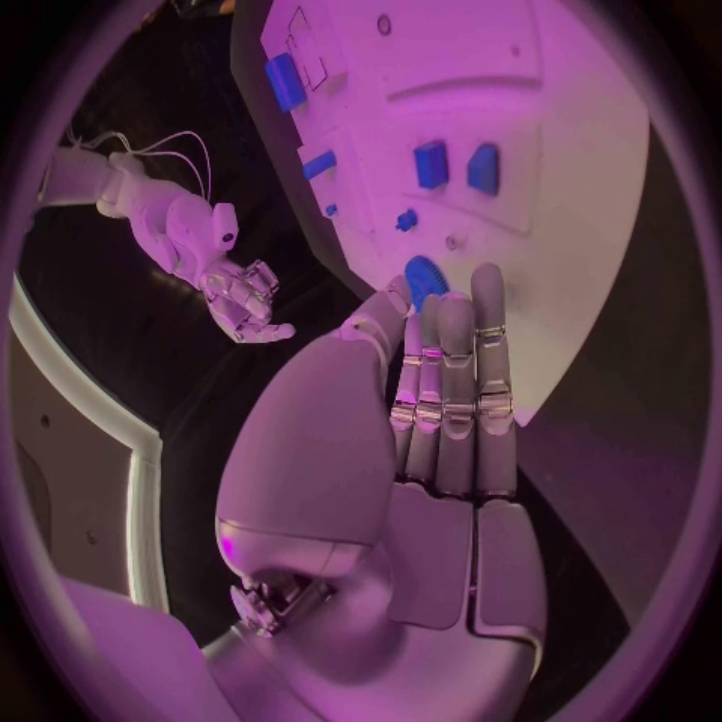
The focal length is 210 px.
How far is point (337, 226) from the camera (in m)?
0.356
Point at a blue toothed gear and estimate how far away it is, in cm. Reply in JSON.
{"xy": [424, 279], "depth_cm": 20.1}
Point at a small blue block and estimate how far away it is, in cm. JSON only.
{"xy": [432, 172], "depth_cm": 10.4}
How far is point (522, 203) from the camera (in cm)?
8.0
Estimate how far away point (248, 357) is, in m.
0.974
